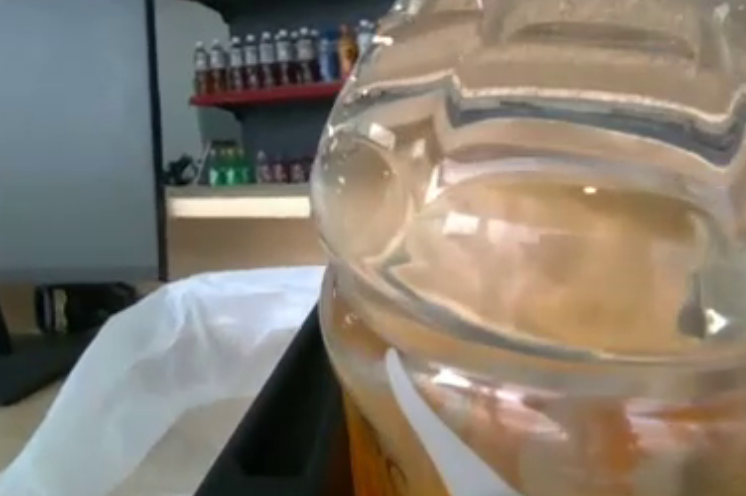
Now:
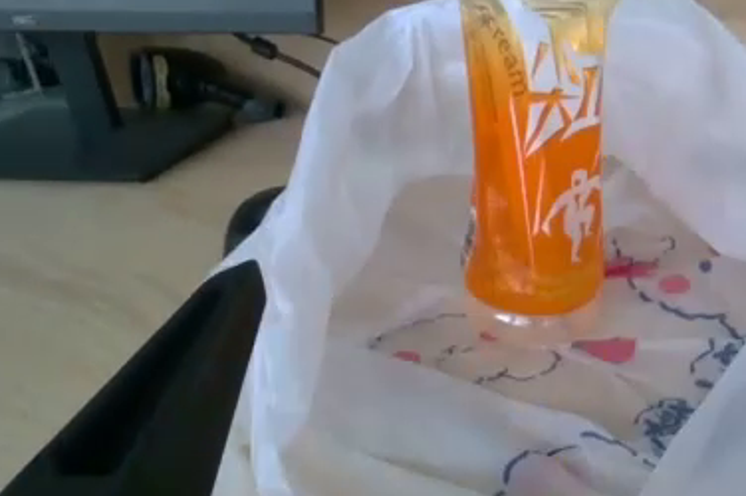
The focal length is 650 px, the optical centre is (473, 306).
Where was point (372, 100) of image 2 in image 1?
[140, 343]
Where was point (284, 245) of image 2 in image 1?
[1, 470]
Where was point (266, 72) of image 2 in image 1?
hidden
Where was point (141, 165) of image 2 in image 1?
[6, 389]
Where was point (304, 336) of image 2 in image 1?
out of view
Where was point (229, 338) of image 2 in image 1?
on the gripper
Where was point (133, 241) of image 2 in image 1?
out of view
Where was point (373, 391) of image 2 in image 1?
out of view
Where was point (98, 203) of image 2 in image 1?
out of view
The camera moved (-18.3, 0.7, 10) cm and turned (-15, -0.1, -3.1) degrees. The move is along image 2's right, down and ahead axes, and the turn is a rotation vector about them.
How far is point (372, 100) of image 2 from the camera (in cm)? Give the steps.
Same point in image 1: (140, 343)
Lens distortion: small
Without the rotation = (140, 343) rotated by (15, 0.1, 3.1) degrees = (137, 152)
Disparity in x = 137 - 372 = -235 px
Pixels from centre = 137 - 473 = -336 px
Depth = (focal length * move right - pixels from centre * move ahead) / disparity = (650 * (-18.3) - (-336) * 10) / (-235) = (-11895 - (-3360)) / (-235) = -8535 / (-235) = 36.3 cm
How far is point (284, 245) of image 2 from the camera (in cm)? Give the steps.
Same point in image 1: (1, 470)
Lens distortion: small
Without the rotation = (1, 470) rotated by (15, 0.1, 3.1) degrees = (11, 272)
Disparity in x = 11 - 284 = -273 px
Pixels from centre = 11 - 473 = -462 px
Depth = (focal length * move right - pixels from centre * move ahead) / disparity = (650 * (-18.3) - (-462) * 10) / (-273) = (-11895 - (-4620)) / (-273) = -7275 / (-273) = 26.6 cm
